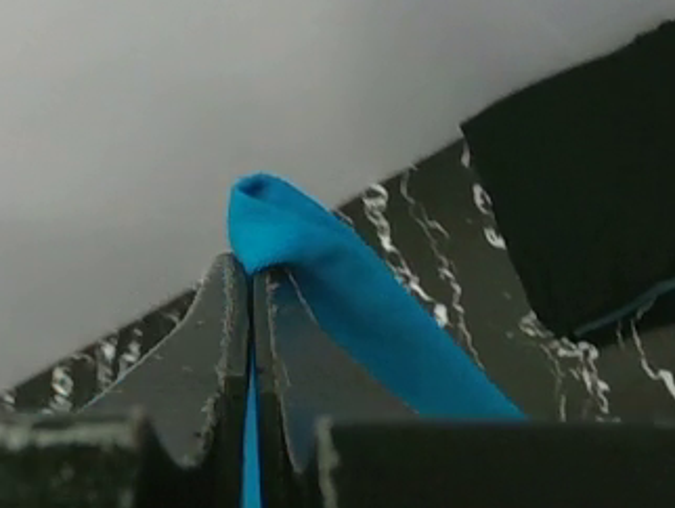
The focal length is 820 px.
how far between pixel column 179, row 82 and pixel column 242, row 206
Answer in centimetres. Approx. 62.2 centimetres
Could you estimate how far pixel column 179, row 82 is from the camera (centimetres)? Approx. 73.9 centimetres
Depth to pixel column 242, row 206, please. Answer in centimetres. Approx. 14.9 centimetres
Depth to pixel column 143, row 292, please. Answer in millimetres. Approx. 962 millimetres
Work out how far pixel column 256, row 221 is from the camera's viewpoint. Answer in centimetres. Approx. 14.8 centimetres
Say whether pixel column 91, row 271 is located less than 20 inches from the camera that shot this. No
